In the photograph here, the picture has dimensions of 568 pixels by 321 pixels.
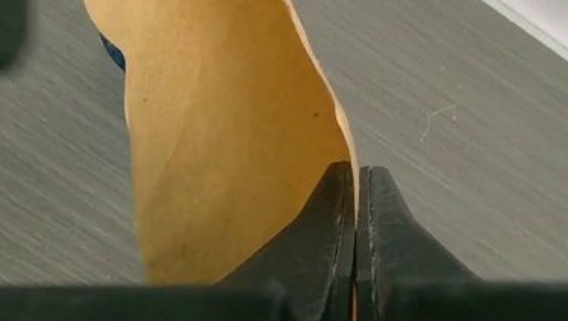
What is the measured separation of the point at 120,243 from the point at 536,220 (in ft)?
1.037

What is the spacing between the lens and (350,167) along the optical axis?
13.7cm

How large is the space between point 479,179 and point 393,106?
91mm

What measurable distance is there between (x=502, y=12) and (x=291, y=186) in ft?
1.831

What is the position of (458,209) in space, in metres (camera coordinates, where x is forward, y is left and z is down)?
(0.500, -0.135, 0.038)

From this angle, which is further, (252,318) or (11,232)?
(11,232)

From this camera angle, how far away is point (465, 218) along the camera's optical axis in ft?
1.632

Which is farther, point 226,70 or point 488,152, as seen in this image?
point 488,152

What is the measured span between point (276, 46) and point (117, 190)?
0.323 m

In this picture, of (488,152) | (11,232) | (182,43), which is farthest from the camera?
(488,152)

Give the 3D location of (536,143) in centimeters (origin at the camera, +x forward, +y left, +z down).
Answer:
(55.0, -22.1, -1.4)

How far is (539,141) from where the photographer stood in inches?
21.73

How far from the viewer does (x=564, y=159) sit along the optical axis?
1.803ft

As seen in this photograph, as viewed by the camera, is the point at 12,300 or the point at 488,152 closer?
the point at 12,300

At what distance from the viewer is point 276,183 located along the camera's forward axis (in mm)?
139

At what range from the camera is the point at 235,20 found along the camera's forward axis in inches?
5.27

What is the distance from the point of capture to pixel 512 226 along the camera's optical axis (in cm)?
50.6

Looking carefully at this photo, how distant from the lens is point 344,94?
0.518 m

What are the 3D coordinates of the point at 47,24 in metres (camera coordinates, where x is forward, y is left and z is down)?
(0.476, 0.164, -0.096)

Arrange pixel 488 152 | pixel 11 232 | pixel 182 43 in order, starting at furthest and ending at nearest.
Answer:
1. pixel 488 152
2. pixel 11 232
3. pixel 182 43

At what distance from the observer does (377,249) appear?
0.093 metres
